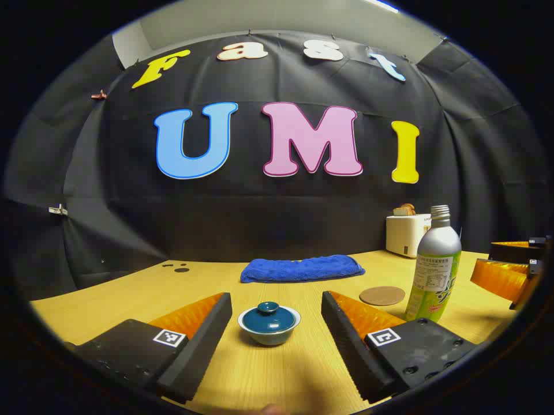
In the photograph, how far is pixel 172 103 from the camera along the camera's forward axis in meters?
0.55

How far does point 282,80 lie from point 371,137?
45.8 centimetres

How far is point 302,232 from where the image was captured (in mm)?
675

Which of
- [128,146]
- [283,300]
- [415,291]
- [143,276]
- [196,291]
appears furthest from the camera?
[128,146]

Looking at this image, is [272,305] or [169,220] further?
[169,220]

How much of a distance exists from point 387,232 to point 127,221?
109.1 centimetres

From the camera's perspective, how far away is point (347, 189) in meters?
0.67

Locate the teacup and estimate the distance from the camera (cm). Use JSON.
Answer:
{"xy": [269, 324], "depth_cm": 17.4}

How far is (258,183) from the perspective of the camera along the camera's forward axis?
644mm

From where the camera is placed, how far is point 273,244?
2.205 ft

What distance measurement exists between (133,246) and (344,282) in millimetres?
803

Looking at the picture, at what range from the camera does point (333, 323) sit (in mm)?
100

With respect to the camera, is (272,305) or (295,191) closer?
(272,305)

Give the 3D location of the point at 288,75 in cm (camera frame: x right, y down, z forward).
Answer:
(4.4, -64.0, 60.4)

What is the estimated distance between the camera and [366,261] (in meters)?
0.58

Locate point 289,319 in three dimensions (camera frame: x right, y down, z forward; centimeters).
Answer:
(1.4, 15.0, 18.5)

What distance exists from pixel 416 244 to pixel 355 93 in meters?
0.75

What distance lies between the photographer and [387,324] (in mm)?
74
